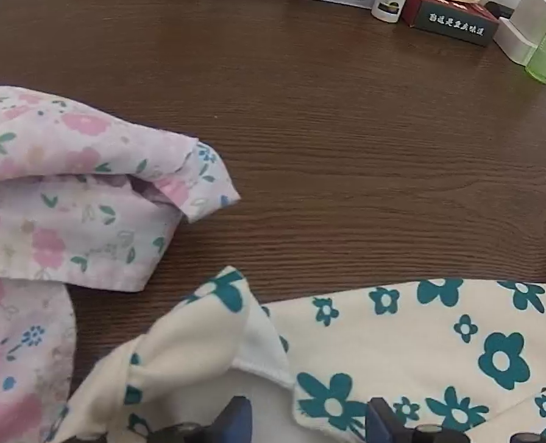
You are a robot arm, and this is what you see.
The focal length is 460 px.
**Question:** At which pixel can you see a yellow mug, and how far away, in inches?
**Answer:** I don't see a yellow mug.

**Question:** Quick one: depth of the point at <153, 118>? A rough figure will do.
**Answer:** 10 inches

